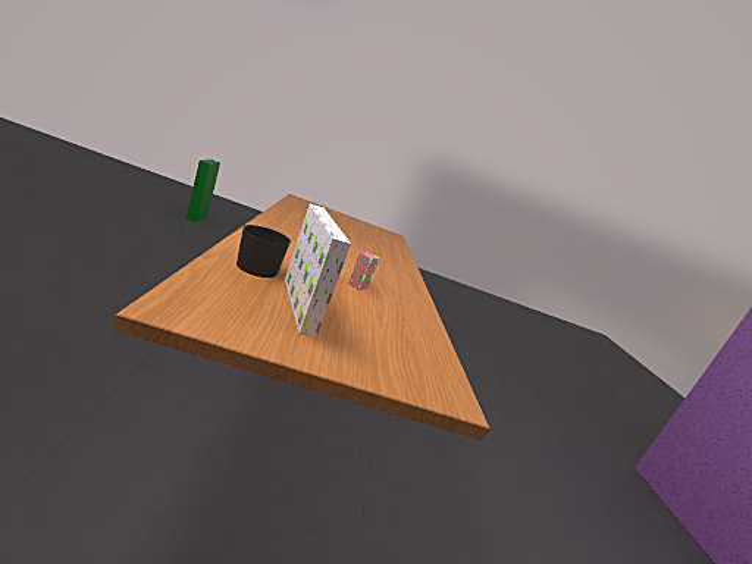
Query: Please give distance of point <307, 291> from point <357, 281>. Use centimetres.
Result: approx. 34.0 cm
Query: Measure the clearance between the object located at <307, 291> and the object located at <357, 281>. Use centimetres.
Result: approx. 16.9 cm
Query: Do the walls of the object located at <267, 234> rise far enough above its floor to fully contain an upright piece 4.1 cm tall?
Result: yep
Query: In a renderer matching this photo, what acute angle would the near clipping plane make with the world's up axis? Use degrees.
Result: approx. 17°
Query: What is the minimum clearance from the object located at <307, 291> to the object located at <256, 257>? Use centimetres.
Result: approx. 1.7 cm
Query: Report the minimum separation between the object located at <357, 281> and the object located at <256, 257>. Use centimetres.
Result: approx. 19.8 cm
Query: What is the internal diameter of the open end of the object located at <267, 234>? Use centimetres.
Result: approx. 10.7 cm
